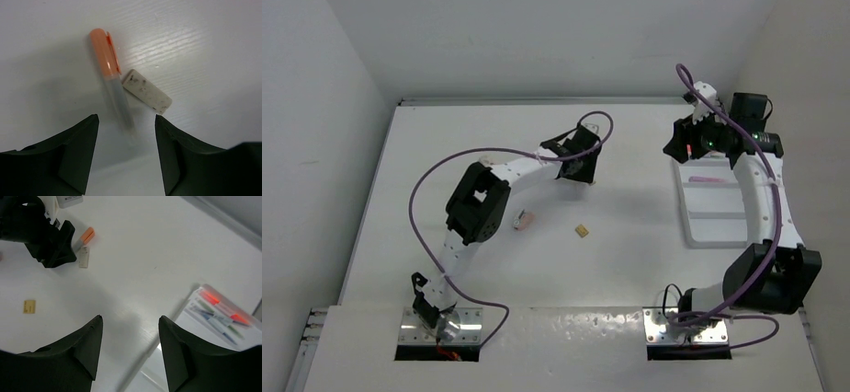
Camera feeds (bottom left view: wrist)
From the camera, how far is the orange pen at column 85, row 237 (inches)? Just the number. 15.9
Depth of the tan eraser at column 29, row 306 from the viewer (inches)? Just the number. 15.2
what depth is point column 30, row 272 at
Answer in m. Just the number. 0.406
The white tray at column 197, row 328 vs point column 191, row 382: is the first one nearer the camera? No
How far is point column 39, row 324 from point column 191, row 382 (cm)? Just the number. 40.9
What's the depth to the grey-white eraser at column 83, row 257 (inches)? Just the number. 16.0
